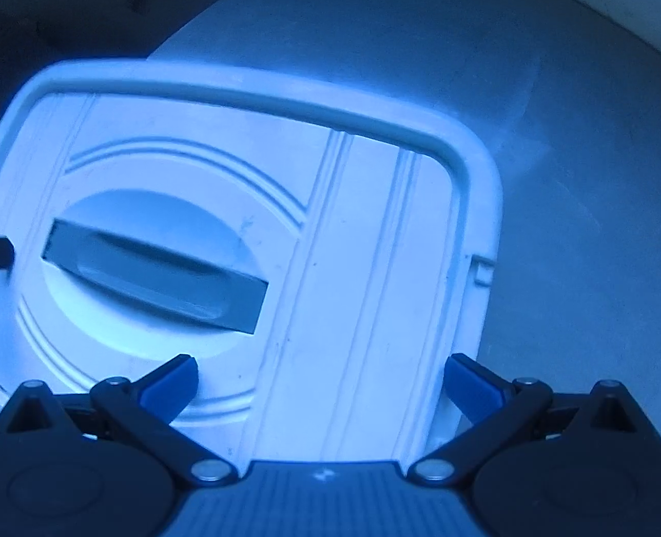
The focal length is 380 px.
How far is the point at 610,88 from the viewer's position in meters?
0.204

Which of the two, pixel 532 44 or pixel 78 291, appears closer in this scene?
pixel 78 291

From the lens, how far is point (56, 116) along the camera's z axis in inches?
6.29

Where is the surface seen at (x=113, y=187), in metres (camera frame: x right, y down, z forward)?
(-0.098, -0.036, 0.150)

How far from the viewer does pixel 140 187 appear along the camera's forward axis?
150 mm

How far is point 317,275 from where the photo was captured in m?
0.144

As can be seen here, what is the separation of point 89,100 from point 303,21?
0.151 meters

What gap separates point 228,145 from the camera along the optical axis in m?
0.154

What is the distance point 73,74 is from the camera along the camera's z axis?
0.160 meters

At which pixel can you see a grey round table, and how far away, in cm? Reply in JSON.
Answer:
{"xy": [609, 231], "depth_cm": 18.4}

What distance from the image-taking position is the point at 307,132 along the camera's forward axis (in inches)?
6.11

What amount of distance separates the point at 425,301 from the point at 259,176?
8.3 centimetres

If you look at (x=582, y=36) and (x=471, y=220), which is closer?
(x=471, y=220)

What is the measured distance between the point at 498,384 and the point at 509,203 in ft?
0.420

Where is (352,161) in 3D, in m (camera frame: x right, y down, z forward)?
(0.009, -0.044, 0.153)

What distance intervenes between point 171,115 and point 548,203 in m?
0.203

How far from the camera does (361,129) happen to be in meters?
0.156

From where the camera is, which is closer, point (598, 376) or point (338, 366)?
point (338, 366)
